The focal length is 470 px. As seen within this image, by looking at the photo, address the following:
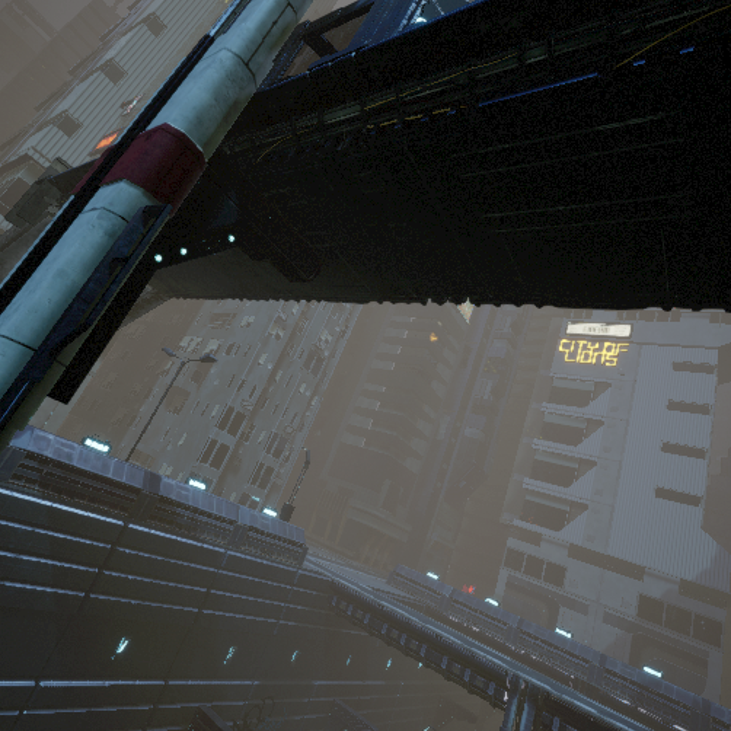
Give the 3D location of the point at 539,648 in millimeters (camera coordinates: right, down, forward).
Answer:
(13145, 21211, 36298)

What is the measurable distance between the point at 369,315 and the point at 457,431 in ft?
73.5

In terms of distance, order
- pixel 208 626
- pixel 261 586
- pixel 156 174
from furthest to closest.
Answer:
pixel 261 586 → pixel 208 626 → pixel 156 174

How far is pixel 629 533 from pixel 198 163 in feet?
219

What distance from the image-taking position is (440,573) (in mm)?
69652

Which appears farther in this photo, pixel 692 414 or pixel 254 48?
pixel 692 414

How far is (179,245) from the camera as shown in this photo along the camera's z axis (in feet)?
26.1

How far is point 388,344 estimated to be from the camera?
71697mm

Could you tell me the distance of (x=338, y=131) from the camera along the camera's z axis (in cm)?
716

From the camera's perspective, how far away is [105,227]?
240 inches

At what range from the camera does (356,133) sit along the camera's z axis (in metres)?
6.89

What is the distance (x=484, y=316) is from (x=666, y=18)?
73.6 m

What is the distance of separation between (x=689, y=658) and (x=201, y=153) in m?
66.6

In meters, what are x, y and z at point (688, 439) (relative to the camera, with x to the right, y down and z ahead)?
(41.37, 9.28, 59.82)

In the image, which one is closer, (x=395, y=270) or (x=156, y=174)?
(x=156, y=174)

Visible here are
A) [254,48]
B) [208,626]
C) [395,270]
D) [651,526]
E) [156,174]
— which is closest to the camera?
[156,174]

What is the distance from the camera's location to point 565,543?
61691 mm

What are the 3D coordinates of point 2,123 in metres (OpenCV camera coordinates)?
(-58.76, -39.38, 73.94)

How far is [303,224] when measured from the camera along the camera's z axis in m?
9.49

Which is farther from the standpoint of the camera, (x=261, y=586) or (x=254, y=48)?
(x=261, y=586)

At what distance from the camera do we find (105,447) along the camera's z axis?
2138 cm

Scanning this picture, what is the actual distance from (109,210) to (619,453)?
2748 inches

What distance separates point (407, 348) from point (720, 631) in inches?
1884
